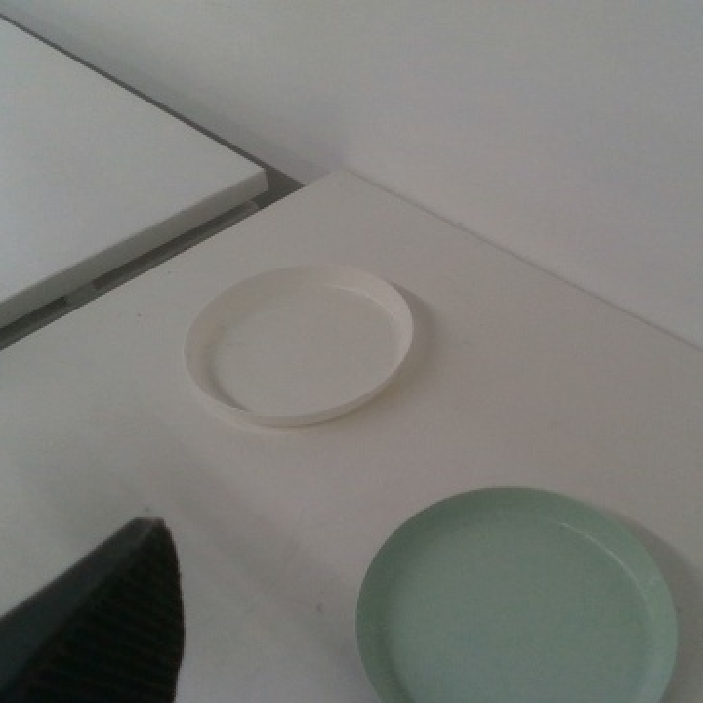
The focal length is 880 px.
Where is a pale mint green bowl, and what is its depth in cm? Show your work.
Location: (516, 612)
Edges: (360, 595), (668, 595)
Apparent span = 668 − 360 = 308 px
Actual span ≈ 18.2 cm
Distance from the camera = focal length × actual span ÷ apparent span = 880 × 18.2 ÷ 308 = 52.0 cm
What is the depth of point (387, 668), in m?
0.506
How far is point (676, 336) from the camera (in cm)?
69.4
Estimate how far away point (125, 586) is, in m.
0.098
